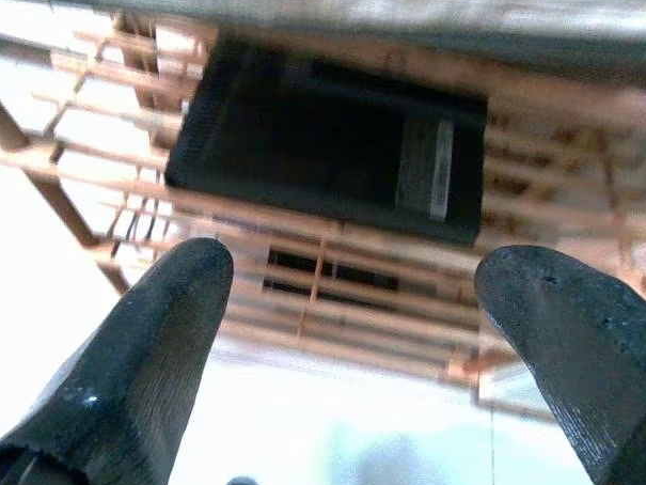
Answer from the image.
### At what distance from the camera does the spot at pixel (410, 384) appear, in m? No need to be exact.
Somewhere near 0.75 meters.

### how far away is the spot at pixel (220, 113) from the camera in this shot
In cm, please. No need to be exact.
29 centimeters, roughly.

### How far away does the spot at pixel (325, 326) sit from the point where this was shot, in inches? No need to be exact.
Around 26 inches.

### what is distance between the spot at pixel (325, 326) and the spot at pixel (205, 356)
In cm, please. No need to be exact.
roughly 58 centimeters

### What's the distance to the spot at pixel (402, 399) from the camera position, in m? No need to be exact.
It's roughly 0.74 meters from the lens.

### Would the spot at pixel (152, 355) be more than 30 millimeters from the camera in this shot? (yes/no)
Yes

